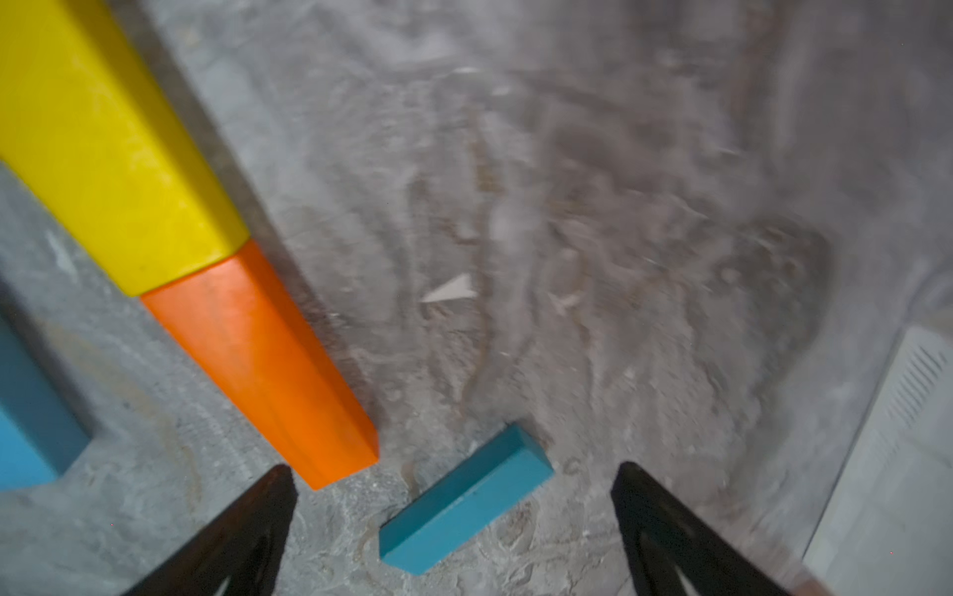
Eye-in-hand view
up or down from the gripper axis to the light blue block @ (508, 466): down
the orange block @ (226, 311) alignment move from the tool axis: left 64 mm, up 43 mm
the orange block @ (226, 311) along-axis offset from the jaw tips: 17 mm
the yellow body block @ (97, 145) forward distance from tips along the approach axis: 12 mm
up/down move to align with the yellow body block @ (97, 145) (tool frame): up 83 mm
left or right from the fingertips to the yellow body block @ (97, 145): left
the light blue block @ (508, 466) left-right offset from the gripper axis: right 22 mm
